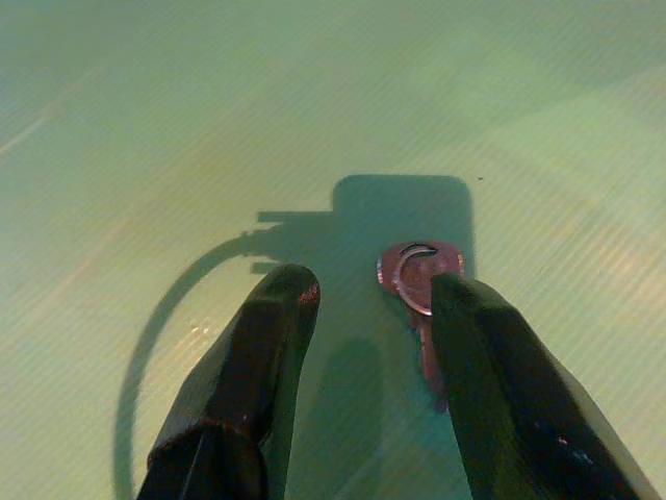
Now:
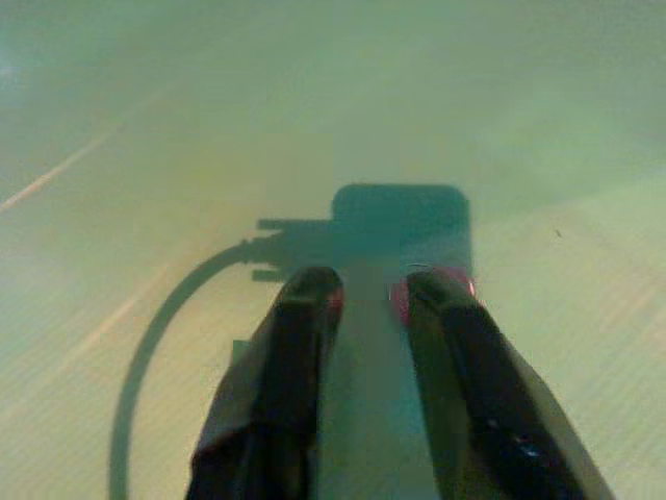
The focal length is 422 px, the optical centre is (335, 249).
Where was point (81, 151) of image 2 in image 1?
[29, 131]
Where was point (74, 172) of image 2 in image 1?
[23, 150]
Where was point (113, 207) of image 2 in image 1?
[61, 179]
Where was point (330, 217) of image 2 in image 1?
moved
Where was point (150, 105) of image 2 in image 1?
[92, 82]
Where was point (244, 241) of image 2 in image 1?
moved
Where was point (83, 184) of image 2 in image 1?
[33, 161]
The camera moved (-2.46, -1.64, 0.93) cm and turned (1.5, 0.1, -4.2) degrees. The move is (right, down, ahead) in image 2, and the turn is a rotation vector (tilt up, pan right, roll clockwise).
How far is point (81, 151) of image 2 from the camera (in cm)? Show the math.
In image 1: (29, 131)
Lens distortion: small
Corrected for the turn = (29, 131) rotated by (-1.5, -0.1, 4.2) degrees = (39, 121)
Parallax in x = 39 − 81 = -42 px
Pixels from centre = 39 − 335 = -296 px
Depth = (focal length × move right − pixels from centre × move ahead) / parallax = (422 × (-2.46) − (-296) × 0.93) / (-42) = (-1038.12 − (-275.28)) / (-42) = -762.84 / (-42) = 18.2 cm
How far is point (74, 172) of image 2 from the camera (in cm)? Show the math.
In image 1: (23, 150)
Lens distortion: small
Corrected for the turn = (23, 150) rotated by (-1.5, -0.1, 4.2) degrees = (32, 139)
Parallax in x = 32 − 74 = -42 px
Pixels from centre = 32 − 335 = -303 px
Depth = (focal length × move right − pixels from centre × move ahead) / parallax = (422 × (-2.46) − (-303) × 0.93) / (-42) = (-1038.12 − (-281.79)) / (-42) = -756.33 / (-42) = 18.0 cm
